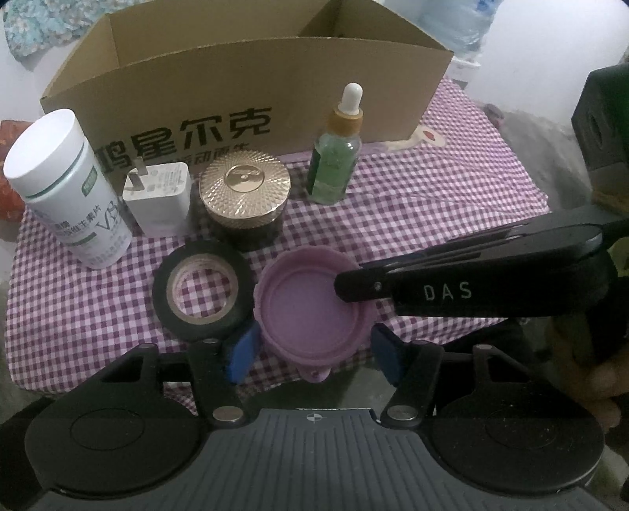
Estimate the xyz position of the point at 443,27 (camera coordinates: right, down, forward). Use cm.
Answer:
(43.7, -79.4, 70.6)

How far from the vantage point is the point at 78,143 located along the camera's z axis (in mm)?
102

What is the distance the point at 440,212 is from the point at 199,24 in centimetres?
33.8

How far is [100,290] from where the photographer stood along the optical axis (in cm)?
16.0

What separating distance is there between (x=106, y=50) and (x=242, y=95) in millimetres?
208

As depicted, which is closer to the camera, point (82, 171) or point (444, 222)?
point (82, 171)

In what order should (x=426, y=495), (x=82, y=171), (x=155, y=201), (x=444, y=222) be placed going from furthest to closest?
(x=444, y=222), (x=155, y=201), (x=82, y=171), (x=426, y=495)

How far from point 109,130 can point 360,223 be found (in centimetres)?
19.0

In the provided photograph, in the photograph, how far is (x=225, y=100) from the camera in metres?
0.165

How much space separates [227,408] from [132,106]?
17.3 centimetres

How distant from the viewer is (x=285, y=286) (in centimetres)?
16.9

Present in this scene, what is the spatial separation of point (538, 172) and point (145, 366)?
167.7cm

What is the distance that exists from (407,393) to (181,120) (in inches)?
7.64

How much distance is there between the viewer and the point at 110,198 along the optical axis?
0.144 metres

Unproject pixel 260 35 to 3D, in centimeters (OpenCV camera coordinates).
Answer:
(-7.0, -28.3, 29.0)

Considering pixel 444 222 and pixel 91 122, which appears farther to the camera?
pixel 444 222

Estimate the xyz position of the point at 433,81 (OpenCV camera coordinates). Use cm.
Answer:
(10.1, -15.2, 20.5)

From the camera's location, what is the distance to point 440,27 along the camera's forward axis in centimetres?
71.5

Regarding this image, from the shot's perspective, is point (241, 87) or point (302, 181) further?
point (302, 181)

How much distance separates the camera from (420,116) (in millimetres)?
246

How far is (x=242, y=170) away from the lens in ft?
0.558

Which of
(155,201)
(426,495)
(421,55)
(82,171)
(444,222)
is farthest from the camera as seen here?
(444,222)

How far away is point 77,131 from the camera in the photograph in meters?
0.099
